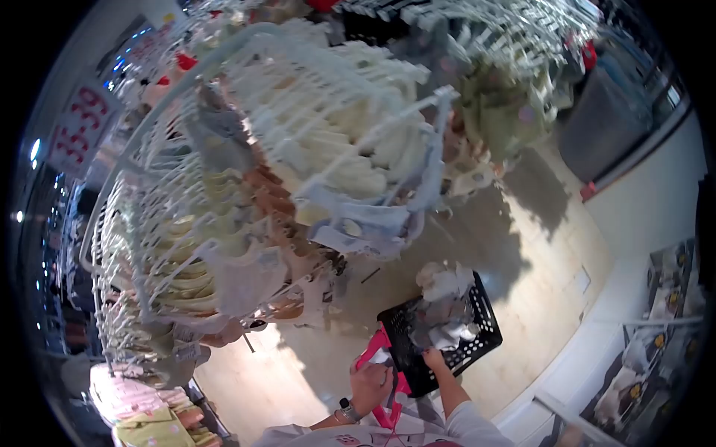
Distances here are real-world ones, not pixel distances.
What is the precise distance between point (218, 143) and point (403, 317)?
1.129 m

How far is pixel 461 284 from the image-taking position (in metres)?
0.827

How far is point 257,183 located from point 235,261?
550 mm

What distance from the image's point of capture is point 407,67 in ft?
0.924

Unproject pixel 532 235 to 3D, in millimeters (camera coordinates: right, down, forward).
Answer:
(1124, 28, 1218)

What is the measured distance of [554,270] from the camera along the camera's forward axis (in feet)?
3.690

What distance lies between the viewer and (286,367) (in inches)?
51.09

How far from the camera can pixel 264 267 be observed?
0.408 meters

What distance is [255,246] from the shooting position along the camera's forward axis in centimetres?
39.0

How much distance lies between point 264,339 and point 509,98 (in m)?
1.759

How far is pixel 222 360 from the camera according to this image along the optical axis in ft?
4.283

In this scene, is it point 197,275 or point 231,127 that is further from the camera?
point 231,127

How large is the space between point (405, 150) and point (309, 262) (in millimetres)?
500

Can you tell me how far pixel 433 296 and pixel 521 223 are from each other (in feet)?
3.100

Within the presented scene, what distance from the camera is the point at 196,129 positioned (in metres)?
0.425

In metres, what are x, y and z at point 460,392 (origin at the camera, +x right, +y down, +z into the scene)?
(0.253, 0.418, 0.447)

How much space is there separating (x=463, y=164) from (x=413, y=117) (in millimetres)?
450

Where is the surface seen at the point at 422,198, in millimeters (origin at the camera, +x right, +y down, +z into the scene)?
(103, -56, 384)

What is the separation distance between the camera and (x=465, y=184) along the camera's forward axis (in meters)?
0.722
